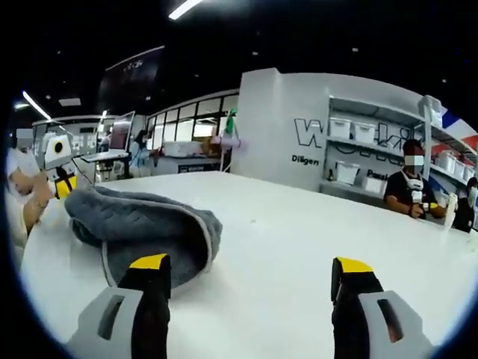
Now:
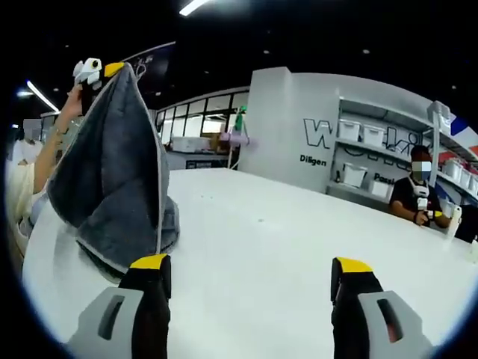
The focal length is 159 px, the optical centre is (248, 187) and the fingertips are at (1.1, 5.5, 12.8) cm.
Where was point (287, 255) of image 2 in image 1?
[283, 256]
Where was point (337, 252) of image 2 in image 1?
[334, 251]
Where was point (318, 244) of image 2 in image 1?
[314, 244]
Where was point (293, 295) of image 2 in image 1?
[290, 297]
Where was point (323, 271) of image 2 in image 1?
[320, 272]
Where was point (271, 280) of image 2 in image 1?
[268, 282]
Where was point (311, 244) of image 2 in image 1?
[306, 244]
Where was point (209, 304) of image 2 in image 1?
[209, 308]
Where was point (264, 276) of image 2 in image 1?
[260, 278]
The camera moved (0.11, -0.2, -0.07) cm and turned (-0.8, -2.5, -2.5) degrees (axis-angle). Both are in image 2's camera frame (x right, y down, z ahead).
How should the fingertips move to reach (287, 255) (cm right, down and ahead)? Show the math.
In image 1: (283, 256)
Lens distortion: small
Corrected for the turn = (283, 256) rotated by (0.8, 2.5, 2.5) degrees = (287, 256)
Parallax in y = 256 − 255 = 1 px, too small to triangulate
Depth by eye ≈ 27.4 cm
Right of the camera ≈ 7.5 cm
Down from the camera ≈ 12.9 cm
From the fingertips = (right, down, depth) − fingertips = (7.5, 12.9, 27.4) − (1.1, 5.5, 12.8) = (6.4, 7.4, 14.6) cm
Would the fingertips close on that exact spot? no
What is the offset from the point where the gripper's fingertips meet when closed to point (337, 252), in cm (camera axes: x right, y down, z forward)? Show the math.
In image 1: (334, 251)
Lens distortion: too large to triangulate
Depth by eye ≈ 28.8 cm
Right of the camera ≈ 19.8 cm
Down from the camera ≈ 14.4 cm
From the fingertips = (right, down, depth) − fingertips = (19.8, 14.4, 28.8) − (1.1, 5.5, 12.8) = (18.7, 8.9, 16.0) cm
Would the fingertips close on that exact spot? no
